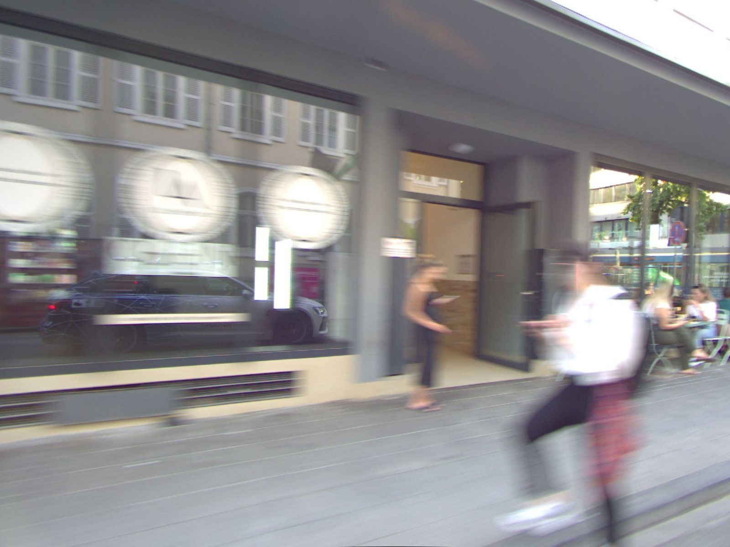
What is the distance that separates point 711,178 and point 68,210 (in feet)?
31.8

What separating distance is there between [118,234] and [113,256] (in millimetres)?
188

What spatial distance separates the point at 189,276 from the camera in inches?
165

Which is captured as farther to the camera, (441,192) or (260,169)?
(260,169)

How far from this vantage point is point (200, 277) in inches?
167

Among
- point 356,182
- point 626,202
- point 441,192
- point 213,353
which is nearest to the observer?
point 356,182

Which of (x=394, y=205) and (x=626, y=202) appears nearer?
(x=394, y=205)

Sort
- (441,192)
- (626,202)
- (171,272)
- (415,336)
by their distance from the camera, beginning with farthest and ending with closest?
1. (626,202)
2. (441,192)
3. (415,336)
4. (171,272)

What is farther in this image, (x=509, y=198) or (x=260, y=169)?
(x=260, y=169)

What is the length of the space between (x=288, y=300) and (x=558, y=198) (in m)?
4.47

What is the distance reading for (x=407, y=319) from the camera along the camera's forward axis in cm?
435

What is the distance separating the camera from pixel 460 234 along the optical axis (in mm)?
7691

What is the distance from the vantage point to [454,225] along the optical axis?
7.90 meters

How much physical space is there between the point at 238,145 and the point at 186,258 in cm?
110

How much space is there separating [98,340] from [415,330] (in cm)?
273

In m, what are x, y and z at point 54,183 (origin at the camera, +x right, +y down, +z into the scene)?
(-2.42, -0.68, 3.71)

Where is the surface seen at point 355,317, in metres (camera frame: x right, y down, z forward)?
(-0.09, 0.44, 4.79)

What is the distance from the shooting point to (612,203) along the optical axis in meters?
39.1

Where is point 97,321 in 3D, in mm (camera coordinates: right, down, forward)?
(-2166, 374, 3832)

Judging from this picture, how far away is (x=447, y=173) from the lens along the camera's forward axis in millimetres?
8135

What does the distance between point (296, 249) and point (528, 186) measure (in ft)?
12.9

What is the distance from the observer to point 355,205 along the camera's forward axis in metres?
4.81

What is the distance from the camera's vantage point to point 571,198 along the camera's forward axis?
629cm
